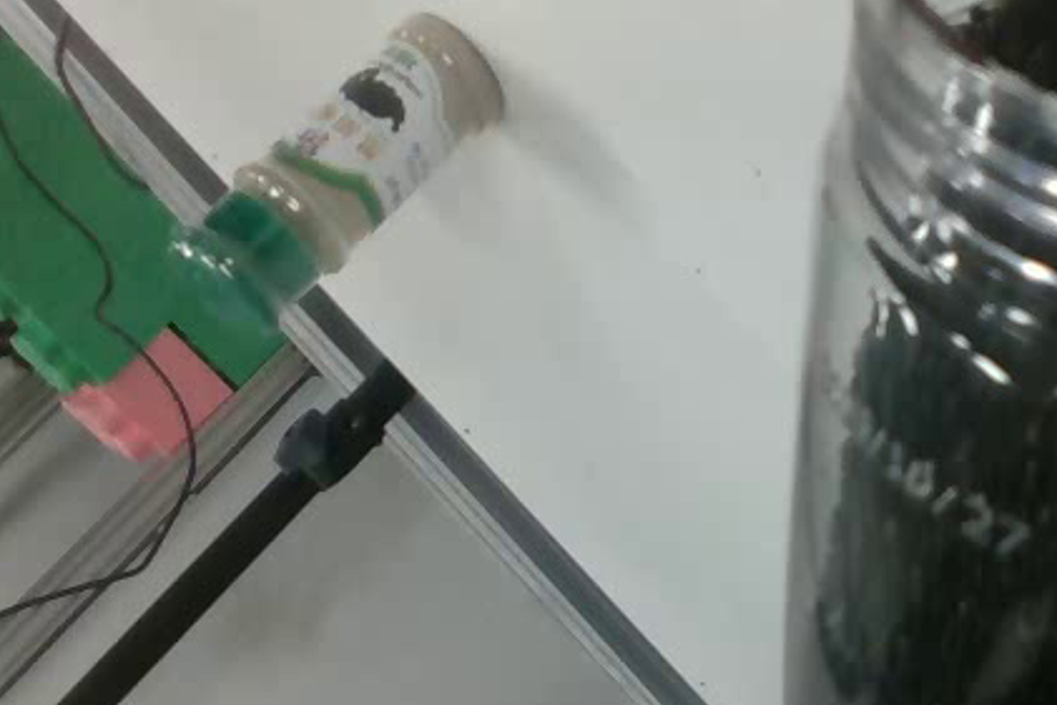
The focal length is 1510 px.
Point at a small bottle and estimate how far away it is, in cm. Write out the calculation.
Location: (302, 206)
Edge pixels: (206, 295), (476, 51)
Apparent size = √((476 - 206)² + (295 - 51)²) = 364 px
True size ≈ 10.7 cm
Distance = focal length × true size / apparent size = 1510 × 10.7 / 364 = 44.4 cm
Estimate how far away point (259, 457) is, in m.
2.58
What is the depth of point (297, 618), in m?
1.77
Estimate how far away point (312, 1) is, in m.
0.49
